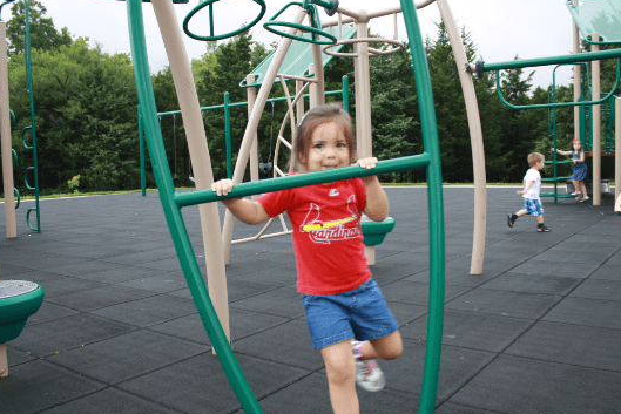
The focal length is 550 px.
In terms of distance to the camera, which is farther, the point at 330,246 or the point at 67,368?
the point at 67,368

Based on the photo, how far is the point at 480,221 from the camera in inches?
162

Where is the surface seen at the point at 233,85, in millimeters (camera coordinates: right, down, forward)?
(-4611, -7271, 32518)

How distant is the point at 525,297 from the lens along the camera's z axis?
11.6ft

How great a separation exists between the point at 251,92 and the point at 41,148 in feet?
89.9

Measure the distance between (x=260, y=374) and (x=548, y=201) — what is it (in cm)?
1010

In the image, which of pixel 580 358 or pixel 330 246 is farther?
pixel 580 358

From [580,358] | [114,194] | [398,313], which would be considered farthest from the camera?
[114,194]

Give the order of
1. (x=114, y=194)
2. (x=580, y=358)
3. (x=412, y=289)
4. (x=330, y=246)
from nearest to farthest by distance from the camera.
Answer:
(x=330, y=246), (x=580, y=358), (x=412, y=289), (x=114, y=194)

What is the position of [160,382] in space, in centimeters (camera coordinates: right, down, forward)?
(-64, 74, 232)

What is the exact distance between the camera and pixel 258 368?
2.43m

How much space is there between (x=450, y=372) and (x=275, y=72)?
259 cm

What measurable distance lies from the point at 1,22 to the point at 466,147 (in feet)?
102

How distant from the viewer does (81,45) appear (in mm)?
39543

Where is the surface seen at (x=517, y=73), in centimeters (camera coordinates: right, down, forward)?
(1639, -1061, 4303)

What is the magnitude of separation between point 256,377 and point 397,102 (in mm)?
30573

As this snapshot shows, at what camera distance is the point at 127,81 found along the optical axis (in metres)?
33.9

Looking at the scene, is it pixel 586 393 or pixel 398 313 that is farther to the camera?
pixel 398 313

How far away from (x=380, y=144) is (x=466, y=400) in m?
30.6

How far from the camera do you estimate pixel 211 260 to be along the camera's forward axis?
96.2 inches

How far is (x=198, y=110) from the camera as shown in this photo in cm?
228

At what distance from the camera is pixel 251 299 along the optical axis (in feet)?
12.1

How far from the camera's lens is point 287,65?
669cm
